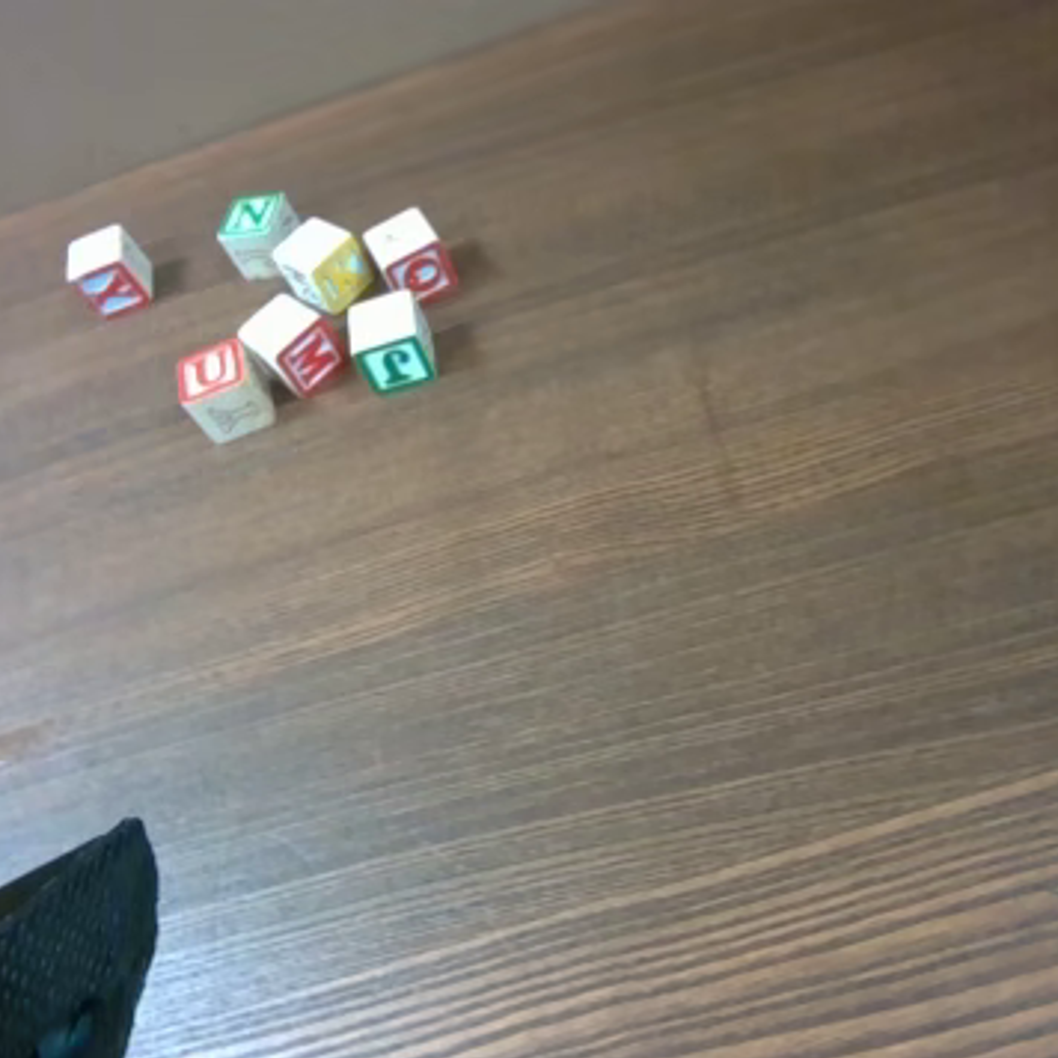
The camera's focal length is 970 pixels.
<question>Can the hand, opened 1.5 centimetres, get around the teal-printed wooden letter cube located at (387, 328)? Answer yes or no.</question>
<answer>No</answer>
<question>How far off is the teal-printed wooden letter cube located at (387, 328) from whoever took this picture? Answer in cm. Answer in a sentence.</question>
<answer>The teal-printed wooden letter cube located at (387, 328) has a depth from the camera of 42.0 centimetres.</answer>
